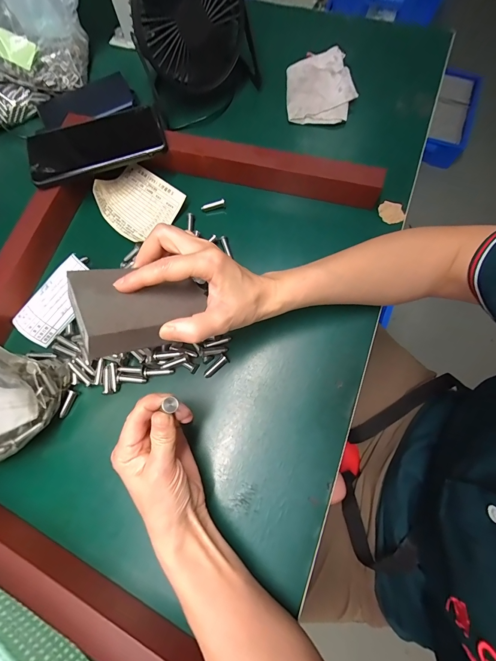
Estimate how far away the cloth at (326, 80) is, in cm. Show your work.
Opposite edges: (335, 45), (335, 124)
Real span ≈ 10.7 cm
Span in pixels = 124 - 45 = 79 px
Focal length ≈ 300 px
Distance = focal length * real span / span in pixels = 300 * 10.7 / 79 = 40.6 cm
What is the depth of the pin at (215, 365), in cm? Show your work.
Opposite edges: (204, 376), (227, 356)
Real span ≈ 3.2 cm
Span in pixels = sqrt((227 - 204)^2 + (376 - 356)^2) = 30 px
Distance = focal length * real span / span in pixels = 300 * 3.2 / 30 = 32.0 cm
